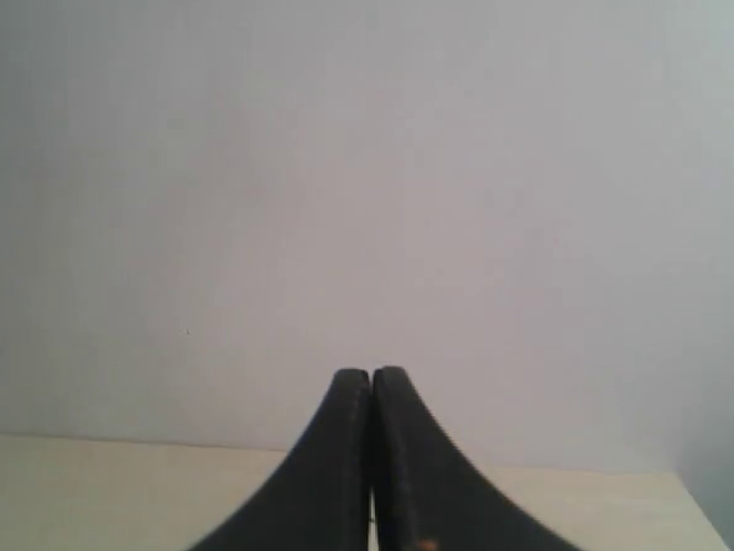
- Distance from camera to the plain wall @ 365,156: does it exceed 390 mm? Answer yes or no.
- Yes
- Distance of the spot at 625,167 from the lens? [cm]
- 64.2 cm
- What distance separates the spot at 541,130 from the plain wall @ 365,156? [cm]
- 18.5 cm
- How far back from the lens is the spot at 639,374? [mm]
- 741 mm
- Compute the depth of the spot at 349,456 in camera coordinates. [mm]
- 85 mm
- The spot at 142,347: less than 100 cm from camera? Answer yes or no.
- Yes
